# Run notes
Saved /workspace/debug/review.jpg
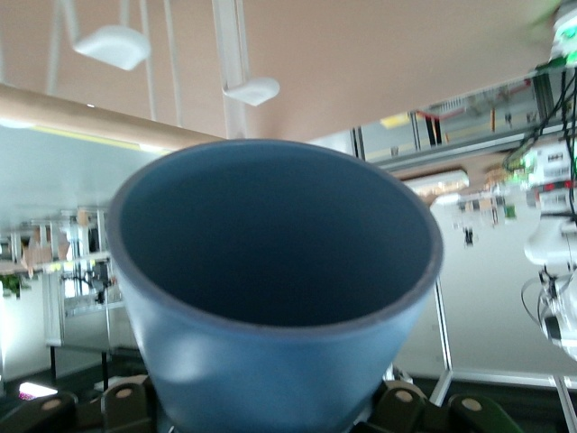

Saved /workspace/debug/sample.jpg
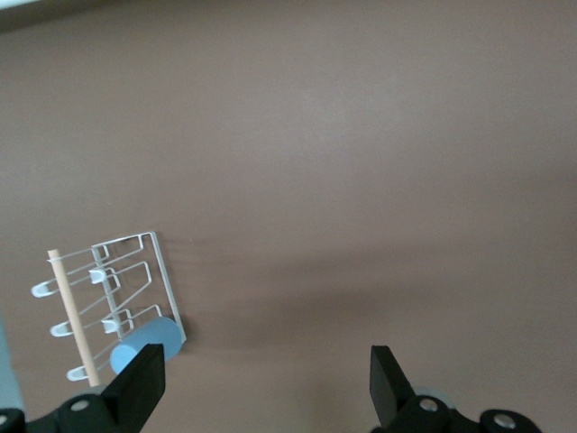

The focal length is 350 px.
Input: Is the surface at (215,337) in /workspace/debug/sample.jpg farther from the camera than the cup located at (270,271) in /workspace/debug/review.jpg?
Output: Yes
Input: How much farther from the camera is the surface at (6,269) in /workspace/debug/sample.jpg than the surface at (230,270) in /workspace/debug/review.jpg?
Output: 23.4 inches
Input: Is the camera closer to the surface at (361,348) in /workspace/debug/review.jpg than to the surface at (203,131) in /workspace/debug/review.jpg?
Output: Yes
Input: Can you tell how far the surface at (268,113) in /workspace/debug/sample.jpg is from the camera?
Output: 23.8 inches
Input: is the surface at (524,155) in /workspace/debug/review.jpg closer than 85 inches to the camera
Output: Yes
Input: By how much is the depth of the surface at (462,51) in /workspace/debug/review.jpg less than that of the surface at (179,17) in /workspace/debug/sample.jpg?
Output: 5.0 inches
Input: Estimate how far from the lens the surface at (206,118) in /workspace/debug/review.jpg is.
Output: 23.4 inches
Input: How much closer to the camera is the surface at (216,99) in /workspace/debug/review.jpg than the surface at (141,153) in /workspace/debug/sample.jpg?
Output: 4.6 inches
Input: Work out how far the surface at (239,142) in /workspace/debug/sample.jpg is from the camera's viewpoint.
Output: 24.4 inches
